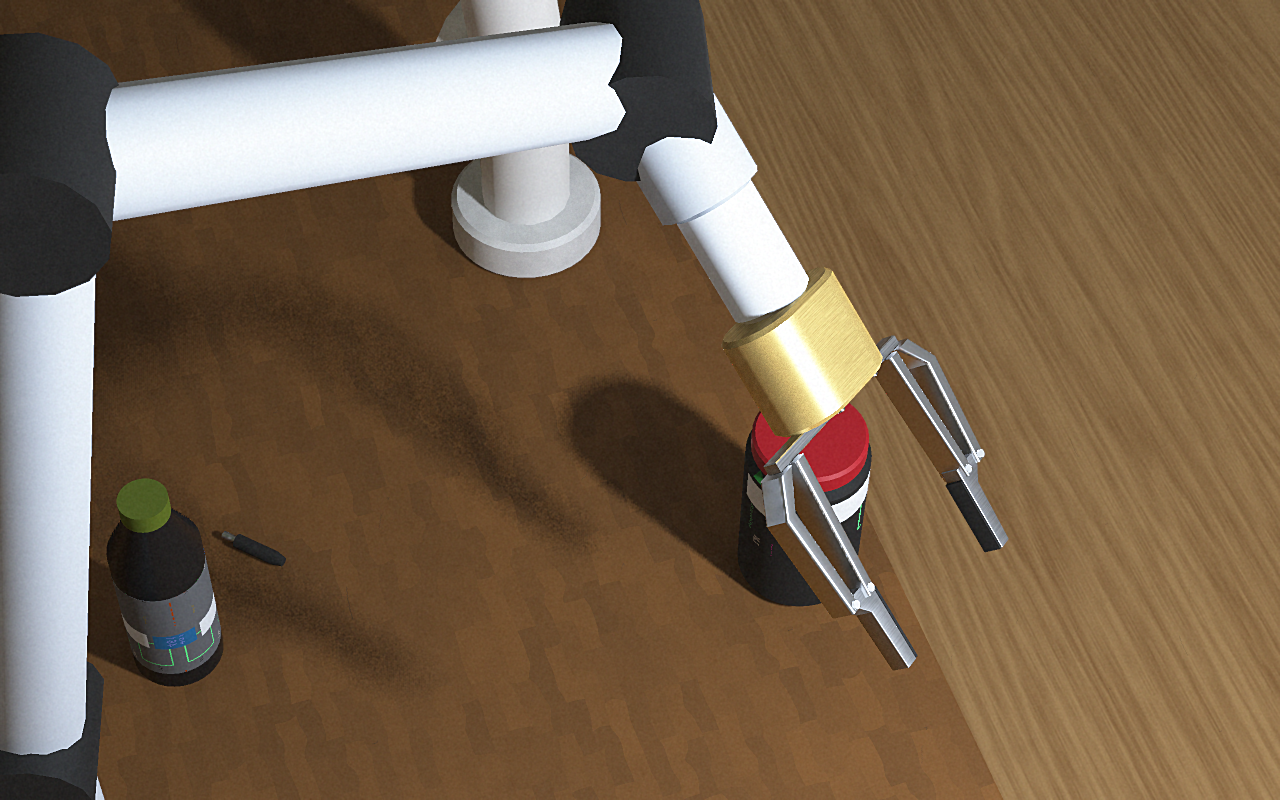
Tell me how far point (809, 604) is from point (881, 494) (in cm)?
87.3

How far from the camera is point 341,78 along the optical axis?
1055 mm

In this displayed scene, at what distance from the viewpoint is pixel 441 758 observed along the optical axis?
152.0 centimetres

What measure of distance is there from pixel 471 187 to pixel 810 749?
0.499 metres

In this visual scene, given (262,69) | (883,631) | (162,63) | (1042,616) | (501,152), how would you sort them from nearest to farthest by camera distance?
(262,69) < (501,152) < (883,631) < (162,63) < (1042,616)

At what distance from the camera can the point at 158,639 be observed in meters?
1.508

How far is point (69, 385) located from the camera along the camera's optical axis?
1.057 m

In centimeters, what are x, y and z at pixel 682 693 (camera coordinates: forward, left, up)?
(155.2, -2.7, -18.5)

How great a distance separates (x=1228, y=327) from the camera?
2.591m

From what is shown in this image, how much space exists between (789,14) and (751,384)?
173.0 centimetres

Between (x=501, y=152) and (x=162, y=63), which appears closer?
(x=501, y=152)

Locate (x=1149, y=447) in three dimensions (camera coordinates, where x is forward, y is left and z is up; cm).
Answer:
(249.0, -51.4, -4.8)

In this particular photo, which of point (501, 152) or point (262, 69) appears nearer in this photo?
point (262, 69)

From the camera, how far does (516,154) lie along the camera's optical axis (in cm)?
169.8

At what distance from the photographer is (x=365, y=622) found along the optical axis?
158.2 cm

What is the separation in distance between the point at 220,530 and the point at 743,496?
351 millimetres

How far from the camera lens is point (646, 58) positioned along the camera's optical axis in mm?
1156
